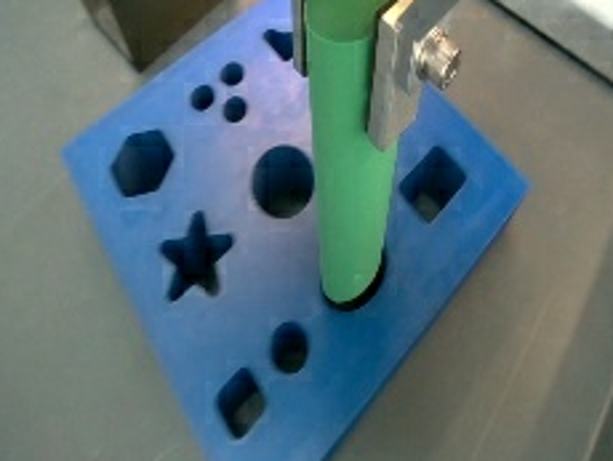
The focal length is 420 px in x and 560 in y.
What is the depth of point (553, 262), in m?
0.305
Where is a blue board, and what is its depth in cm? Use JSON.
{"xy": [267, 377], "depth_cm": 22.7}
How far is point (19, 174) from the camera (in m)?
0.338
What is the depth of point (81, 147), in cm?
28.8
